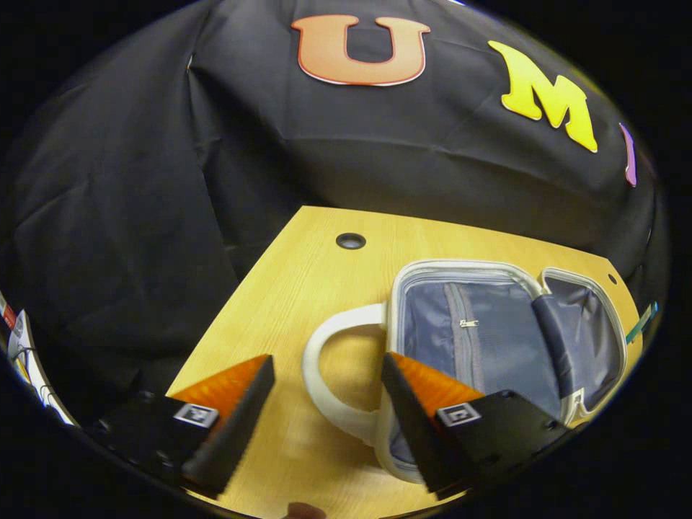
What distance separates the suitcase located at (x=494, y=324) from the camera, in millimetres? Format: JSON Answer: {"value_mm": 203}
Straight-line distance, the surface at (x=308, y=297) to the suitcase located at (x=494, y=324), in millimetres? Format: JSON Answer: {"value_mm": 218}
How far off is the surface at (x=383, y=270) from whoever took this picture, in millimetres? Format: JSON Answer: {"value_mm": 309}
distance camera the surface at (x=382, y=337)
Answer in millimetres. Format: JSON Answer: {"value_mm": 212}
I want to know how far the surface at (x=197, y=226) is from the surface at (x=223, y=411). Answer in millimetres. Format: JSON Answer: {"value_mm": 511}
I need to know: is the surface at (x=228, y=255) over 400 mm from the camera? Format: JSON Answer: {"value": true}
